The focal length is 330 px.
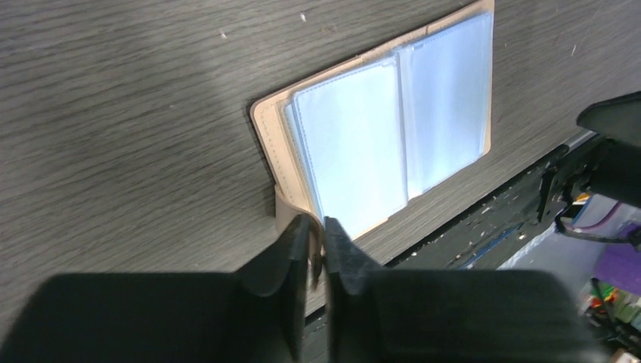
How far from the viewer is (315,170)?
16.3 cm

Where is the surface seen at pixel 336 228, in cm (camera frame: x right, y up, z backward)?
(0.6, -1.7, -12.5)

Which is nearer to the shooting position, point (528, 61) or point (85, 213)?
point (85, 213)

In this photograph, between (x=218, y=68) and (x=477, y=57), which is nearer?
(x=218, y=68)

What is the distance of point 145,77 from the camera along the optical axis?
0.370 ft

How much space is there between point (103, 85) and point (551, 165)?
1.228ft

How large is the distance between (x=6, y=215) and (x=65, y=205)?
0.61 inches

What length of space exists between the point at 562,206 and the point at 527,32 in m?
0.24

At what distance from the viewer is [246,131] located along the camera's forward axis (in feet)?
0.46

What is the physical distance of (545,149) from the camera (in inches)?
12.15

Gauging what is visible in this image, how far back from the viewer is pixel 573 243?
48.3cm

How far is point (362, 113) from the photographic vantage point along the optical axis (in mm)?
165

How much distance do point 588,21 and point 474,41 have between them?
148mm

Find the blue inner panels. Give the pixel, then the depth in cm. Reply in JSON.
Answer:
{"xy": [355, 151], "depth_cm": 17.2}

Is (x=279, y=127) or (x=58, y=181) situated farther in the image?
(x=279, y=127)

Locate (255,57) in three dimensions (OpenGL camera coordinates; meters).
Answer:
(-0.026, 0.050, -0.130)

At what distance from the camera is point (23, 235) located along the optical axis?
0.367 ft

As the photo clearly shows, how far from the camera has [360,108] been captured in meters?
0.16
